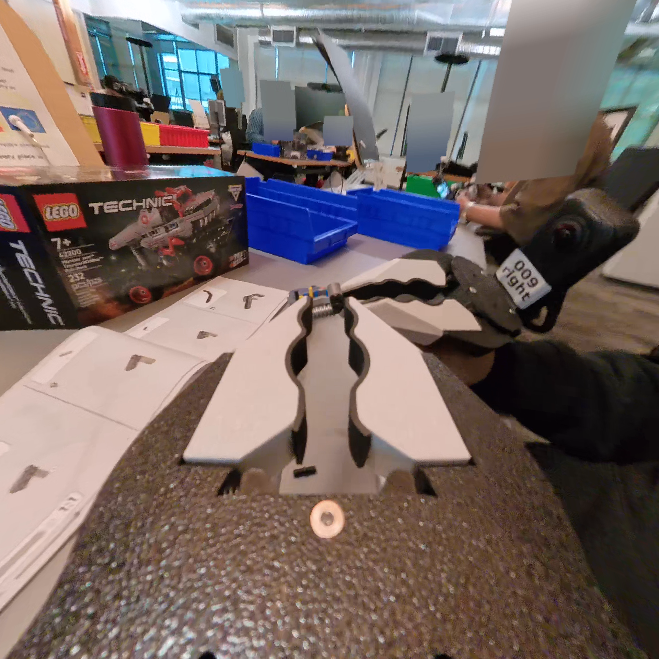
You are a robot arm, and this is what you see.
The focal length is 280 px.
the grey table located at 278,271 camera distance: 487 mm.
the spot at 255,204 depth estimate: 500 mm.
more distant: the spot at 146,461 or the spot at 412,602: The spot at 146,461.
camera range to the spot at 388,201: 699 mm.
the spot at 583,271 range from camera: 183 mm.
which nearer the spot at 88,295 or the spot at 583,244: The spot at 583,244.
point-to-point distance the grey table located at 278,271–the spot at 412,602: 479 mm.
